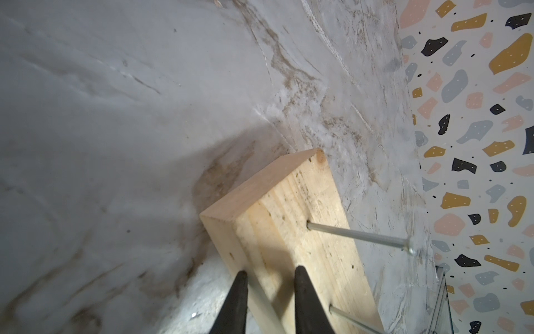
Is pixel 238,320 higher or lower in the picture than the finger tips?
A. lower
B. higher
A
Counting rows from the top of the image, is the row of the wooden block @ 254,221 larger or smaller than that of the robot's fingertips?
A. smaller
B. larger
A
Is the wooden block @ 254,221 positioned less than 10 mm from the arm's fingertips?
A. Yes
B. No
B
